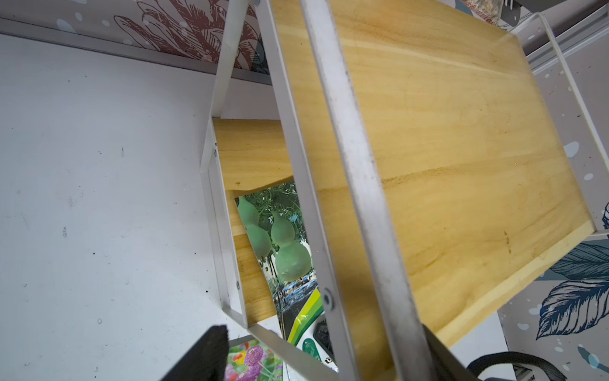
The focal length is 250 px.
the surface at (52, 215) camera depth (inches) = 12.7
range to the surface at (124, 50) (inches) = 16.6
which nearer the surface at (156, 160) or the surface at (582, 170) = surface at (156, 160)
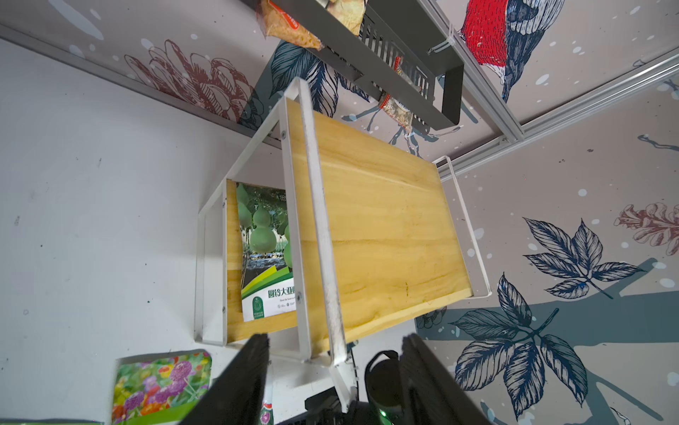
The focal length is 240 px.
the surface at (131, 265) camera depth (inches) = 14.5
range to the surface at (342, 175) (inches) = 9.2
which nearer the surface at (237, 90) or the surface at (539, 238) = surface at (237, 90)
